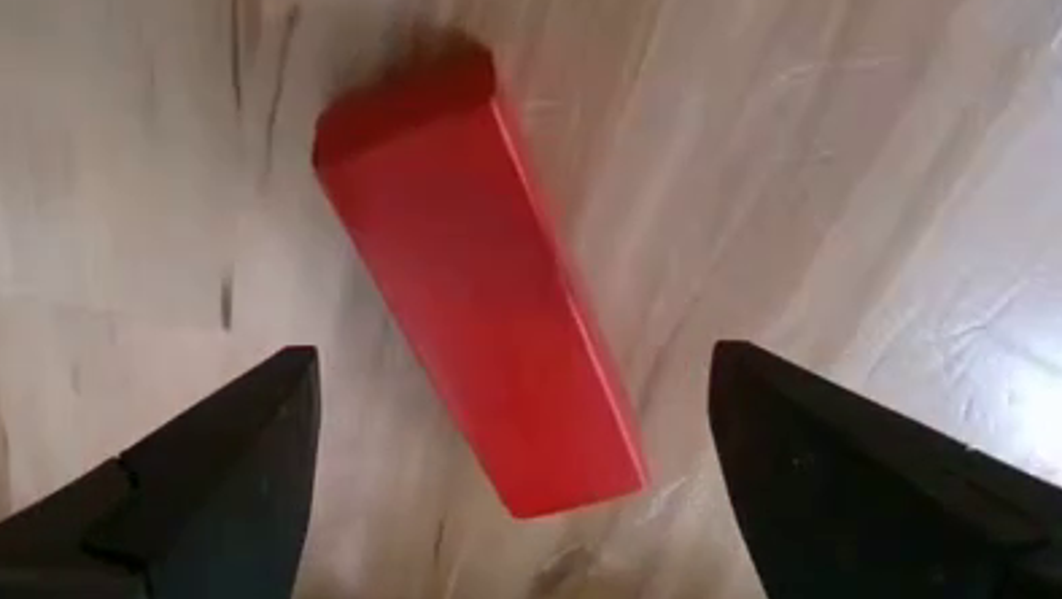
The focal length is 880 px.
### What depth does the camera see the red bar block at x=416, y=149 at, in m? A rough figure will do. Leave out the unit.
0.11

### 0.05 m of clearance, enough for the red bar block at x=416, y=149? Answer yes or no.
yes

